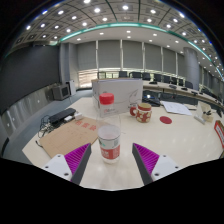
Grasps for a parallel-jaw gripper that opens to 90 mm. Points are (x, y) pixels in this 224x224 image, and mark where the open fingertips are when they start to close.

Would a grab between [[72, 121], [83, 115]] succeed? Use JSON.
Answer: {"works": true}

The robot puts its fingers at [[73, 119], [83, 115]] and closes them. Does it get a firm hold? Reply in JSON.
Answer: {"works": true}

